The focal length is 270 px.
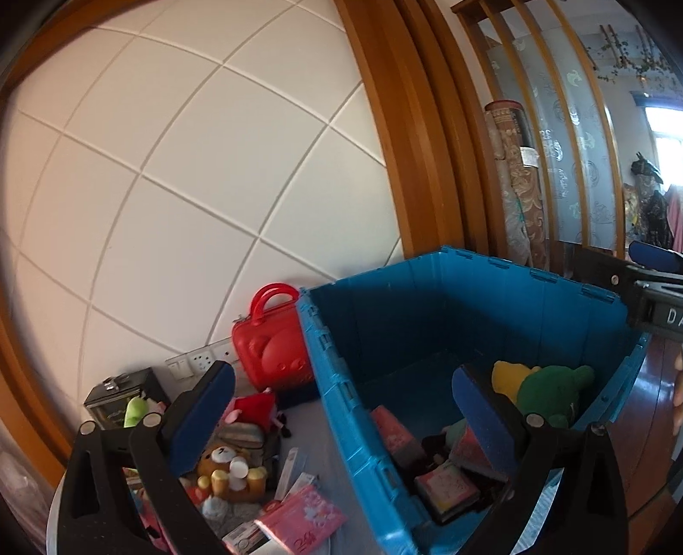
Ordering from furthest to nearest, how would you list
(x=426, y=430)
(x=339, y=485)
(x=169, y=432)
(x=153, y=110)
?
(x=153, y=110) > (x=426, y=430) > (x=339, y=485) > (x=169, y=432)

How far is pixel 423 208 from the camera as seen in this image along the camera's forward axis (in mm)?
796

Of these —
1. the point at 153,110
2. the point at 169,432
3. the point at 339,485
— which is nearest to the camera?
the point at 169,432

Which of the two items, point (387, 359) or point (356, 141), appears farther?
point (356, 141)

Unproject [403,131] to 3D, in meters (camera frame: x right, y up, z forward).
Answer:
(0.192, 0.458, 0.721)

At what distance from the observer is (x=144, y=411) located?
42.1 centimetres

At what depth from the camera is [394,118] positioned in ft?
2.303

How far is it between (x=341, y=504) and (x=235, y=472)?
19.3 cm

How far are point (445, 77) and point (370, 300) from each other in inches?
33.09

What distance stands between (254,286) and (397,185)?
0.523 meters

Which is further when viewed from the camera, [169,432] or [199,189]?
[199,189]

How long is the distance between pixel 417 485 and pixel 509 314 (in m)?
0.364

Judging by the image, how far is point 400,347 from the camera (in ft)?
2.247

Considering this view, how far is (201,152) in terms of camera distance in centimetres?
61.0

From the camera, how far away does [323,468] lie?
42.7 centimetres

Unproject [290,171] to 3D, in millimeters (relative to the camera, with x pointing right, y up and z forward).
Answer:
(-149, 311, 724)

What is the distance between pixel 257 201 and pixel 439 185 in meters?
0.556

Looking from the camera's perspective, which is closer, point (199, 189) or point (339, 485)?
point (339, 485)

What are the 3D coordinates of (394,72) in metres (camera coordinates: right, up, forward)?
(0.173, 0.681, 0.669)

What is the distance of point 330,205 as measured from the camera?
2.589 ft

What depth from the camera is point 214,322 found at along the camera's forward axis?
70.7 centimetres

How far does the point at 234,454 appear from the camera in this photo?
397mm

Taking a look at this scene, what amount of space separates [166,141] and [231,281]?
46.5 centimetres
